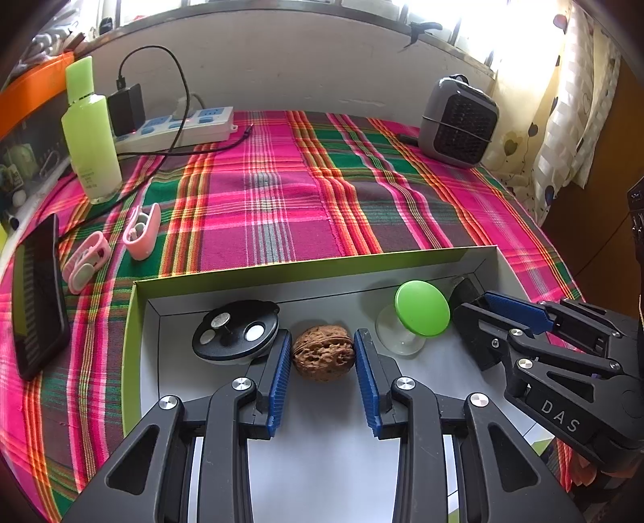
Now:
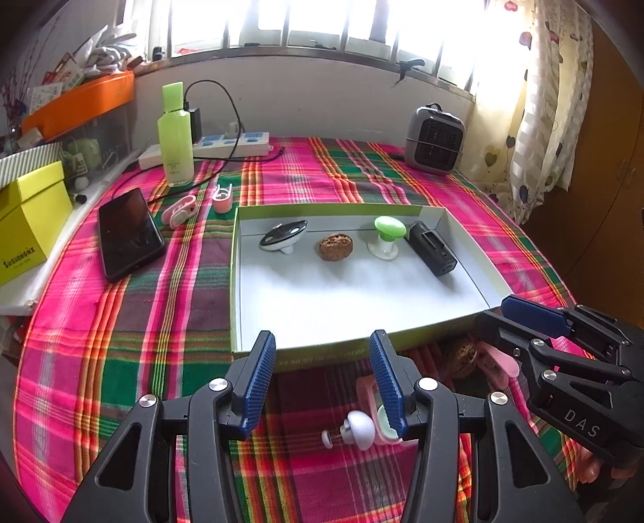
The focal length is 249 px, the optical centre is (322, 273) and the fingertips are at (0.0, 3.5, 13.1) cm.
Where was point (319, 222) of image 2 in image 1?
[298, 288]
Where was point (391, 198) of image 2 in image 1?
[410, 213]
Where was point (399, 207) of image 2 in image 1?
[431, 250]
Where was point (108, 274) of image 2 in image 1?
[21, 370]
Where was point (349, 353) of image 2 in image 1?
out of view
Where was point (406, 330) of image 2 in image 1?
out of view
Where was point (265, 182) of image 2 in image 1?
[213, 189]
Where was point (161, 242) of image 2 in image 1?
[61, 324]
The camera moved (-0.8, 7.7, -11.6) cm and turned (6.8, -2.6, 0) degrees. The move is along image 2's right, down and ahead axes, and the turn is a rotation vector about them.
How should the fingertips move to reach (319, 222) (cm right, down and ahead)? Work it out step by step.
Match in image 1: (298, 288)
Lens distortion: small
Corrected for the turn = (298, 288) rotated by (-6.8, 2.6, 0) degrees = (309, 318)
Shift in y = 318 - 222 = 96 px
Pixels from centre = 318 - 273 = 45 px
Depth = (focal length * move down - pixels from centre * move ahead) / shift = (249 * 7.7 - 45 * (-11.6)) / 96 = (1917.3 - (-522)) / 96 = 2439.3 / 96 = 25.4 cm
Right of the camera = (x - centre x) * depth / focal length = (319 - 322) * 25.4 / 249 = -0.3 cm
Down from the camera = (y - centre y) * depth / focal length = (222 - 273) * 25.4 / 249 = -5.2 cm
From the fingertips = (right, down, depth) - fingertips = (-0.3, -5.2, 25.4) - (0.0, 3.5, 13.1) = (-0.3, -8.7, 12.3) cm
Would the fingertips close on that exact spot? no
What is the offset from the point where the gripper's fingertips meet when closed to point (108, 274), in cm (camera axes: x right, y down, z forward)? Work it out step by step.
Match in image 1: (21, 370)
Lens distortion: too large to triangulate
Depth by eye ≈ 17.4 cm
Right of the camera ≈ -20.7 cm
Down from the camera ≈ 0.0 cm
From the fingertips = (right, down, depth) - fingertips = (-20.7, 0.0, 17.4) - (0.0, 3.5, 13.1) = (-20.7, -3.5, 4.3) cm
Would the fingertips close on that exact spot? no
